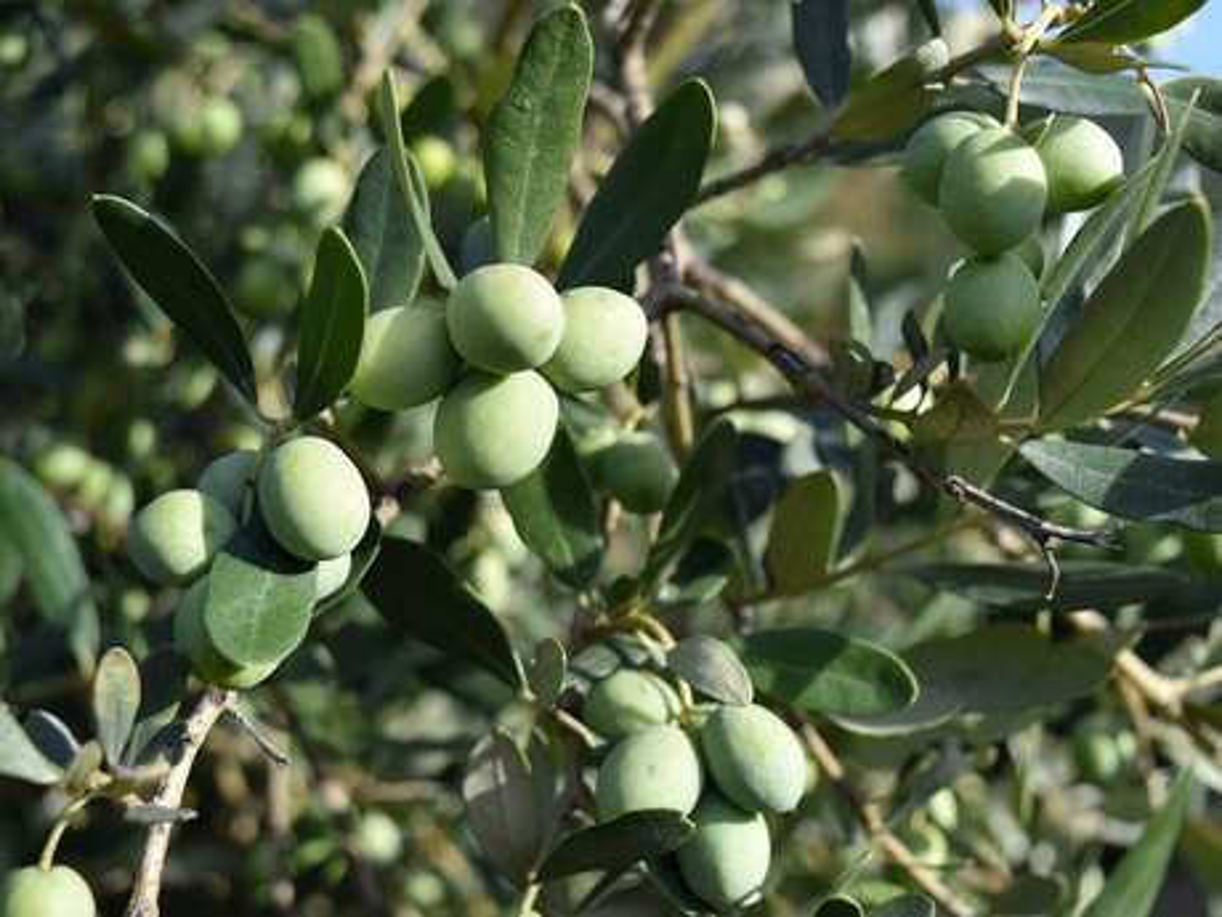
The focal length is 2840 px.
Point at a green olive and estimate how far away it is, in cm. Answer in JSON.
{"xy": [994, 190], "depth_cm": 43.9}
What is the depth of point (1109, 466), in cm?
46.2
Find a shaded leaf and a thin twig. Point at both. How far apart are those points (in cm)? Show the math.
Shaded leaf: at (994, 679), depth ≈ 54.5 cm
Thin twig: at (880, 827), depth ≈ 57.5 cm
Difference in the image plane ≈ 3.8 cm
Depth difference = 57.5 − 54.5 = 3.0 cm
Straight-line distance = √(difference in the image plane² + depth difference²) = √(3.8² + 3.0²) = 4.8 cm
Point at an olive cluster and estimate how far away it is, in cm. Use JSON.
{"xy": [498, 365], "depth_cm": 42.9}
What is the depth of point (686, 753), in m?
0.46
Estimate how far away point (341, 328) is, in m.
0.44
